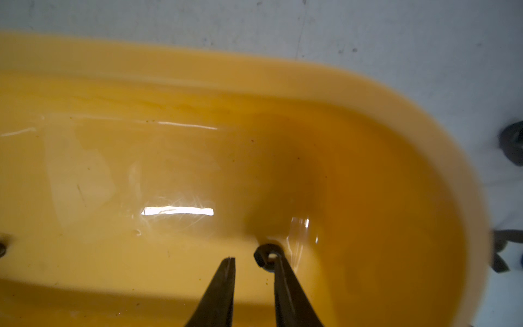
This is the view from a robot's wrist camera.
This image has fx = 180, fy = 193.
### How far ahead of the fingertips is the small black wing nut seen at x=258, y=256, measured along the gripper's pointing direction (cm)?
1.4 centimeters forward.

